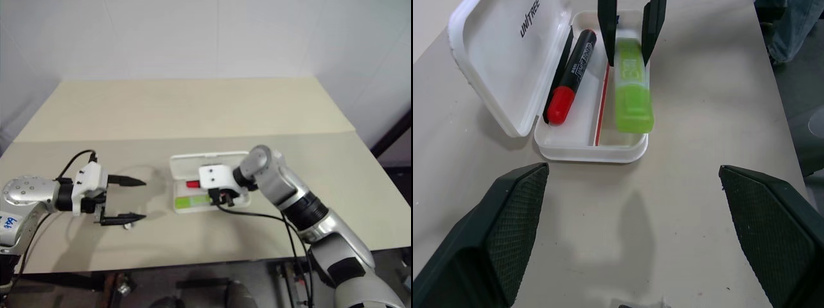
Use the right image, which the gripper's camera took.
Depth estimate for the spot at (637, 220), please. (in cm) About 15.0 cm from the camera.
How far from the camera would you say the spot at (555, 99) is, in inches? 7.3 in from the camera.
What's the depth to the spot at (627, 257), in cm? Around 13.9 cm.
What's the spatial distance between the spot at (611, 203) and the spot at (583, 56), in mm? Approximately 133 mm.
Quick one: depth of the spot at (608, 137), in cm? 18.5 cm.
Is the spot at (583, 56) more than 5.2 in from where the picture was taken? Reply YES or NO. YES
